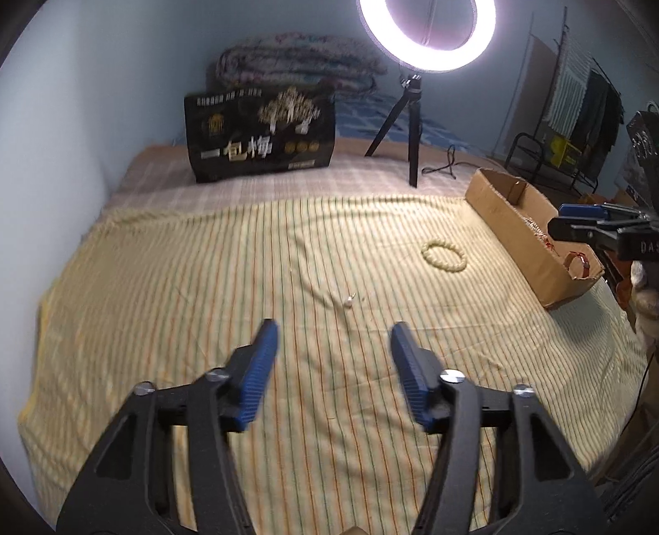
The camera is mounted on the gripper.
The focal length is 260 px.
Q: Along the viewing direction, how far away is the tripod at (x=414, y=131)? Report lengths in cm. No need to be exact.
A: In camera coordinates, the tripod at (x=414, y=131) has a depth of 39 centimetres.
Q: With the striped yellow cloth at (x=204, y=268) as zero, what's the depth of the black printed bag at (x=259, y=135)? Report lengths in cm. No need to be exact.
A: Relative to the camera, the black printed bag at (x=259, y=135) is deeper than the striped yellow cloth at (x=204, y=268) by 11 centimetres.
Q: Range to the pearl pendant at (x=349, y=301)? Report lengths in cm. No need to be exact.
A: The picture puts the pearl pendant at (x=349, y=301) at a depth of 24 centimetres.
Q: Tell me if the spot at (x=213, y=296) is farther away than the cardboard box at (x=513, y=231).
A: no
Q: Depth of the spot at (x=203, y=319) from the viewer? Report lengths in cm. No need to be exact.
A: Along the camera's viewing axis, the spot at (x=203, y=319) is 20 centimetres out.
Q: Estimate the camera's range to the spot at (x=453, y=211). Report lengths in cm. No need to be exact.
A: The picture puts the spot at (x=453, y=211) at a depth of 37 centimetres.
